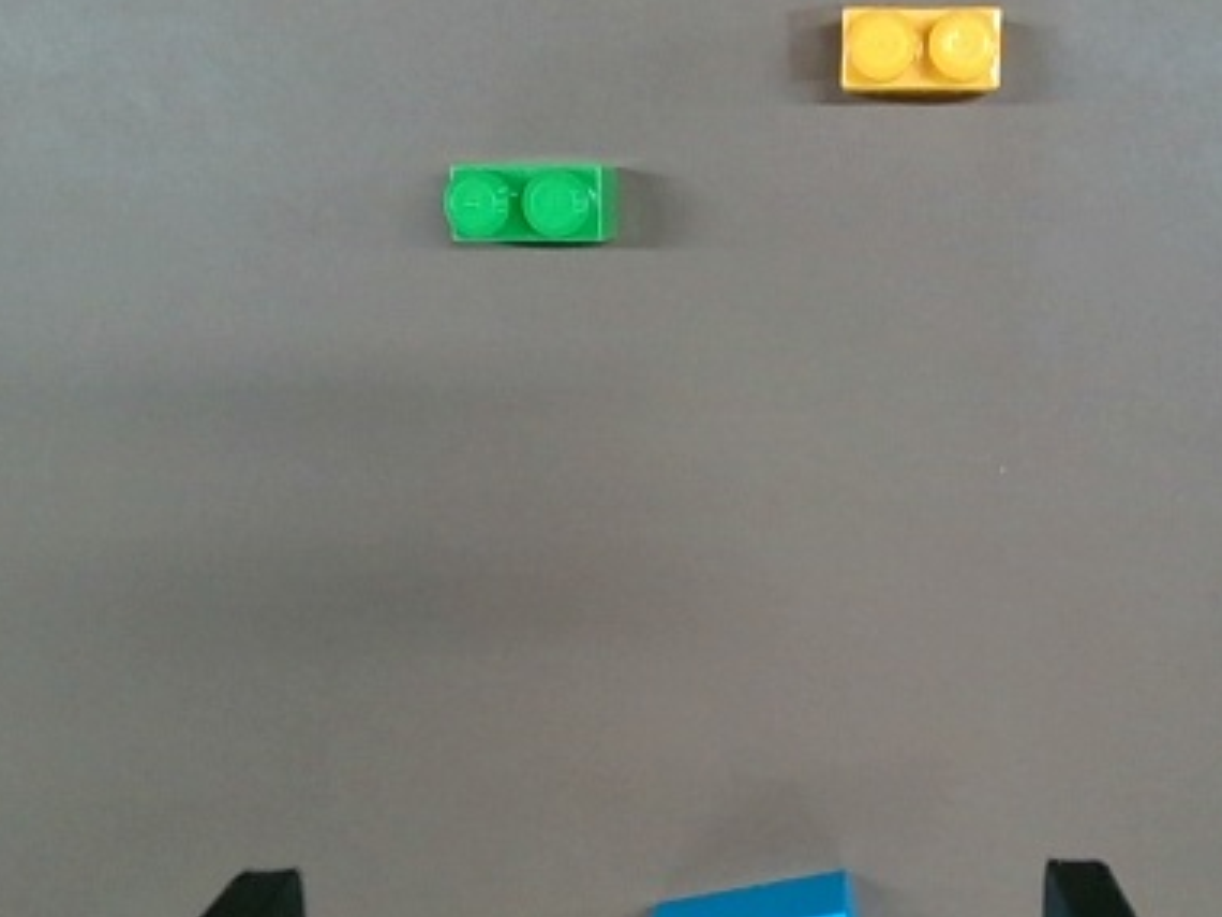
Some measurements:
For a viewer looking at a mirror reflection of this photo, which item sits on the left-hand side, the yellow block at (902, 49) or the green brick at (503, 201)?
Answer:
The yellow block.
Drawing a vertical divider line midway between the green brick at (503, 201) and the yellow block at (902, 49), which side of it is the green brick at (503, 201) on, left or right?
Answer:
Left.
